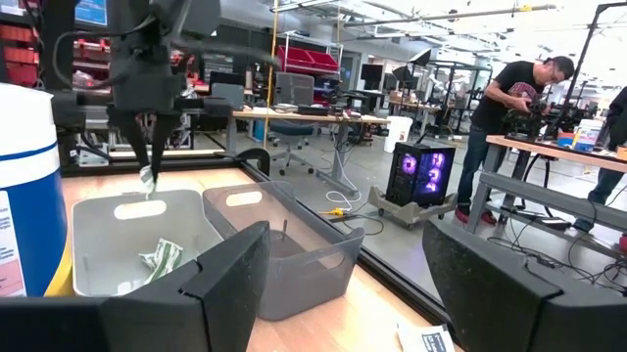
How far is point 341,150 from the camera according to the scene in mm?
2963

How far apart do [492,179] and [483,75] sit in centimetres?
323.0

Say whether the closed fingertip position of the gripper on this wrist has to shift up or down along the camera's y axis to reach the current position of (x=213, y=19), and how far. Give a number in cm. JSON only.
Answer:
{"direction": "up", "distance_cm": 16.9}

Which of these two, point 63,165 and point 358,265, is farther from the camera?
point 63,165

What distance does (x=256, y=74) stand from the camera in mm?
3400

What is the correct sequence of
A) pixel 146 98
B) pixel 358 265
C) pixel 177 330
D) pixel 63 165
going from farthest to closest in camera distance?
pixel 63 165 → pixel 358 265 → pixel 146 98 → pixel 177 330

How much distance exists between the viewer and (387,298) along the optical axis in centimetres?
39.5

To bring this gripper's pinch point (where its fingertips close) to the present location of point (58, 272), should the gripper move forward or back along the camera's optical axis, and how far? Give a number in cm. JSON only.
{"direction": "forward", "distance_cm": 9.7}

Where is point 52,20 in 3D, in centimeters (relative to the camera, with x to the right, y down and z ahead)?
(-40.5, -24.3, 48.5)

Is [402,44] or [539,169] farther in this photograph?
[402,44]

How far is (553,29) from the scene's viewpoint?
13.277ft

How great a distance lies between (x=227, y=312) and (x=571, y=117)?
2453 millimetres

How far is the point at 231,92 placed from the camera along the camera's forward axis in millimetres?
2182

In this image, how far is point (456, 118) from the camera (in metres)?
4.576

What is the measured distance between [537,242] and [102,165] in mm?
2664

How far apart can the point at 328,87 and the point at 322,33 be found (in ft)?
5.387

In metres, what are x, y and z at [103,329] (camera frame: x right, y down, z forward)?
(-0.024, 0.017, 0.035)

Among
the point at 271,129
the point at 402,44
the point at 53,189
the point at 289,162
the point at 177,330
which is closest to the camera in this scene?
the point at 177,330

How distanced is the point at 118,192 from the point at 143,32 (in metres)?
0.396

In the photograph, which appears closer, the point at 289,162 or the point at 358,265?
the point at 358,265

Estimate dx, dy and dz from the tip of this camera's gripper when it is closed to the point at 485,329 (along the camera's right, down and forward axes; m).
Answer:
(0.030, 0.017, -0.035)

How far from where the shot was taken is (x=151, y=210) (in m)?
0.416

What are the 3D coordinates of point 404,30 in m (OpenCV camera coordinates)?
(1.358, -2.223, 4.781)

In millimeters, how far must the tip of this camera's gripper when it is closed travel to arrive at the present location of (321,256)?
235

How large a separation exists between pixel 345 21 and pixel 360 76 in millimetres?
890

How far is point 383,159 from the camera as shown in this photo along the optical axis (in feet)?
13.375

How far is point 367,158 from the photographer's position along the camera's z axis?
4.049 m
